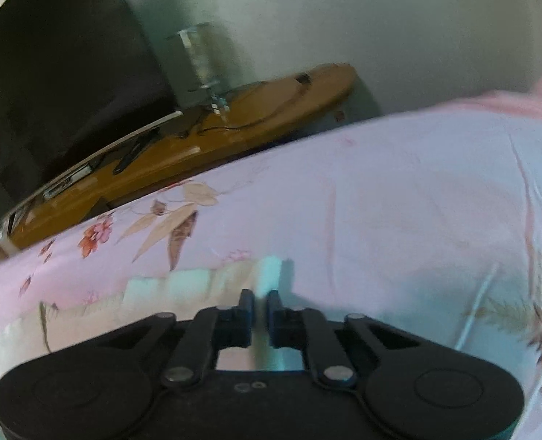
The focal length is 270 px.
I'd like to know which is nearer the camera: the spot at pixel column 299, row 273 or the spot at pixel column 367, row 49. The spot at pixel column 299, row 273 is nearer the lens.
What distance is the spot at pixel column 262, row 247 from the camera at? A rough figure will do. About 20 centimetres.
Distance from the spot at pixel column 330, row 221 to the spot at pixel column 367, row 49? A rough figure will do. Estimated: 85 centimetres.
Estimate the distance between the camera and the spot at pixel column 180, row 109. A rough figure will do. It's roughly 65 centimetres from the lens.
Find the distance between the spot at pixel column 262, row 247 and the spot at pixel column 299, row 273. A rough figure will do. 4 centimetres
Compute the depth of the spot at pixel column 186, row 200 in camera coordinates. A rough figure will do. The spot at pixel column 186, row 200 sits about 28 centimetres away.
How far is the spot at pixel column 361, row 58 from me, looking through this camera? A rough figure will do. It's about 77 centimetres away.
Under 40 centimetres from the camera, the spot at pixel column 330, row 221? Yes.
